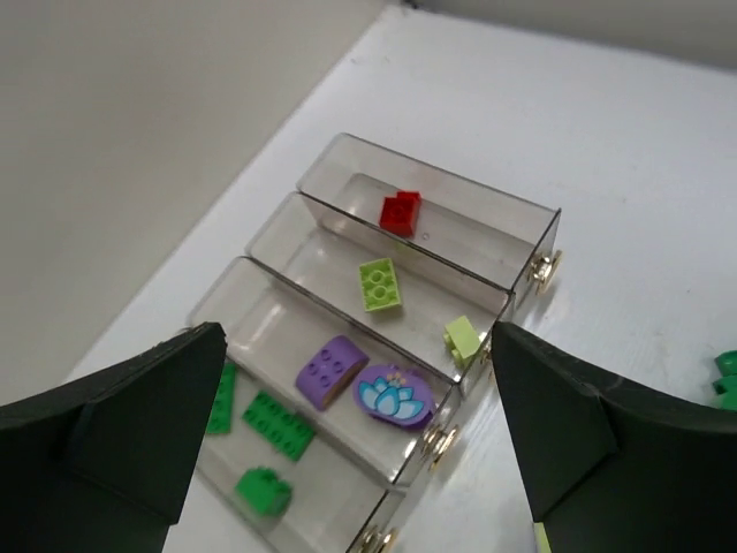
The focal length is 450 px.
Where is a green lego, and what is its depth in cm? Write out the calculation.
Position in the image: (285, 429)
Opposite edges: (268, 439), (288, 413)
Apparent size = sqrt((288 - 268)^2 + (439 - 413)^2) = 33 px
Real size ≈ 2.7 cm
Distance from the camera = focal length * real size / apparent size = 450 * 2.7 / 33 = 36.8 cm
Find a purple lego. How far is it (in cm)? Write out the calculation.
Position in the image: (328, 373)
Opposite edges: (306, 397), (355, 344)
Apparent size = sqrt((355 - 306)^2 + (397 - 344)^2) = 72 px
Real size ≈ 6.0 cm
Distance from the camera = focal length * real size / apparent size = 450 * 6.0 / 72 = 37.5 cm
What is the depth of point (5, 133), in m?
0.331
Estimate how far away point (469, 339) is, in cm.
35.0
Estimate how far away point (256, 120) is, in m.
0.519
